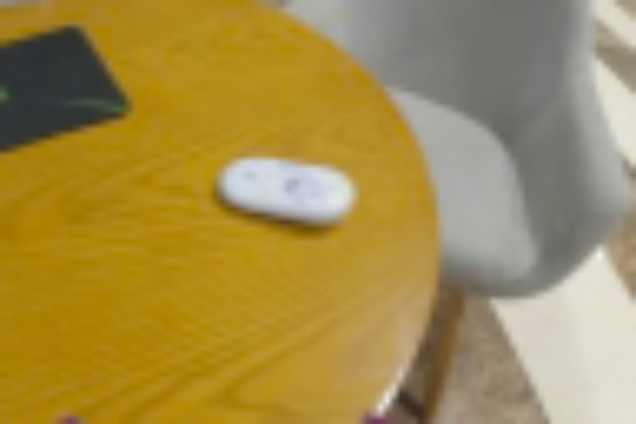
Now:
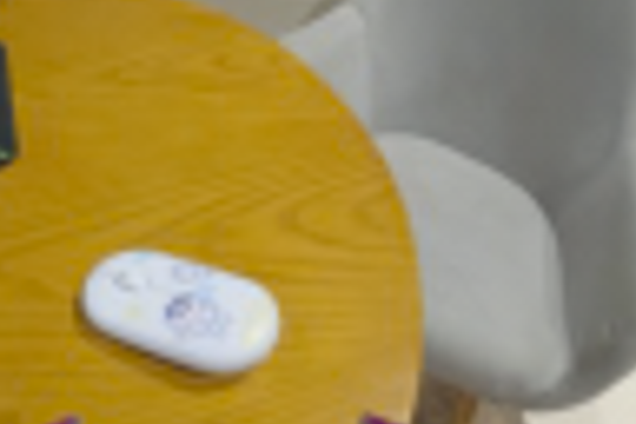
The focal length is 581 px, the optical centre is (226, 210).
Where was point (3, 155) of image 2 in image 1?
[119, 108]
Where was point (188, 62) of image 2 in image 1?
[232, 35]
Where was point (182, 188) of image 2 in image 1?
[258, 121]
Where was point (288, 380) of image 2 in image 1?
[360, 228]
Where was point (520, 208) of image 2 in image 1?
[481, 141]
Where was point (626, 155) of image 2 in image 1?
[567, 91]
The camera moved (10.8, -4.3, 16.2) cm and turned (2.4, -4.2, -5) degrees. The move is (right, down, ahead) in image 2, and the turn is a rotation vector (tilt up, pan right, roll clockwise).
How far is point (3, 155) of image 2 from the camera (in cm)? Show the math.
Match in image 1: (119, 108)
Lens distortion: too large to triangulate
Depth ≈ 40.5 cm
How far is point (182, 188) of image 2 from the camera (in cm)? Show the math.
Match in image 1: (258, 121)
Lens distortion: small
Without the rotation = (258, 121) rotated by (-2.4, 4.2, 5) degrees = (307, 150)
Shift in x = 307 - 182 = 125 px
Pixels from centre = 307 - 226 = 81 px
Depth = (focal length * move right - pixels from centre * move ahead) / shift = (581 * 10.8 - 81 * 16.2) / 125 = (6274.8 - 1312.2) / 125 = 4962.6 / 125 = 39.7 cm
